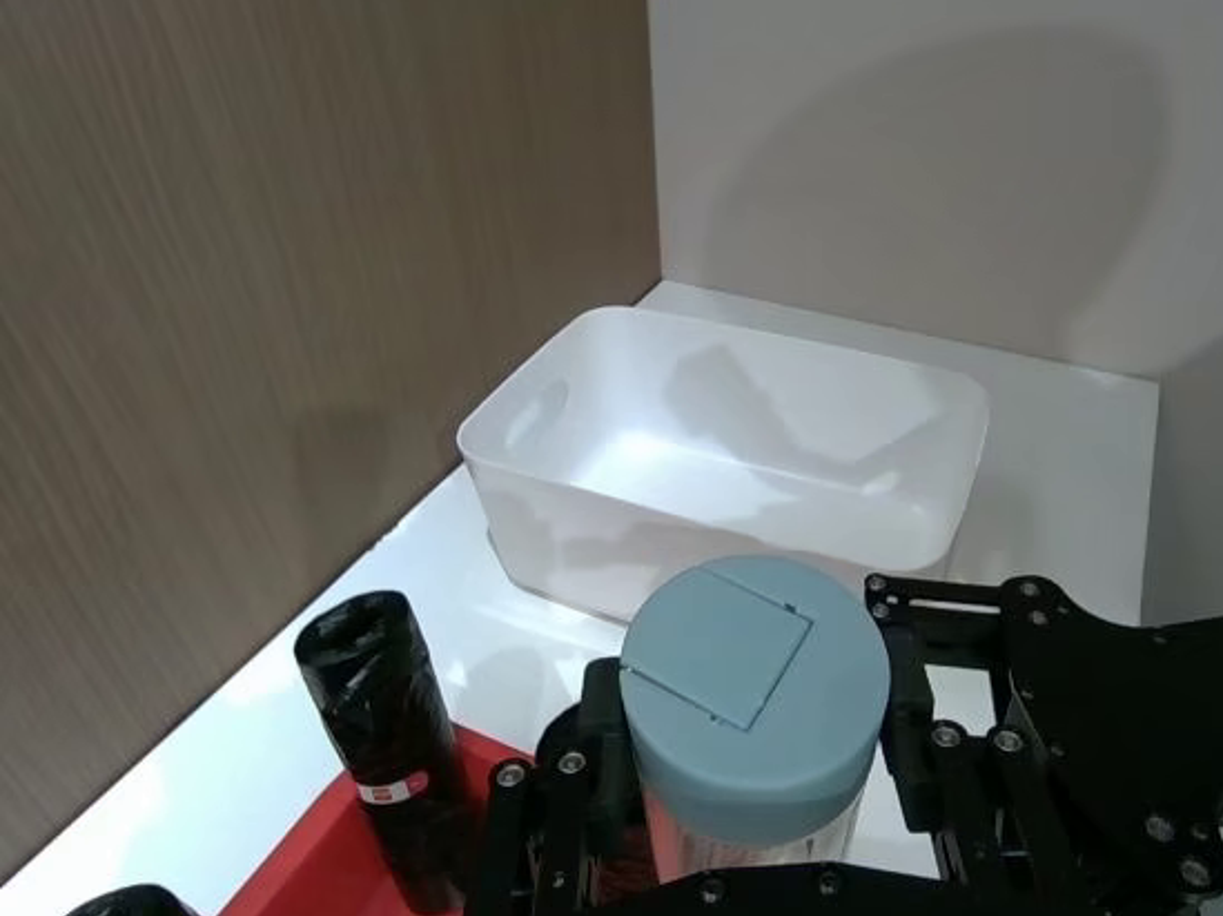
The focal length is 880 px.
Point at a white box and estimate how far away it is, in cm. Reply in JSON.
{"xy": [656, 442], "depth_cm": 70.6}
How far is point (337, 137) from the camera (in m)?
0.515
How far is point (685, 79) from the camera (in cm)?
82.2
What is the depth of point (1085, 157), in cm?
70.3
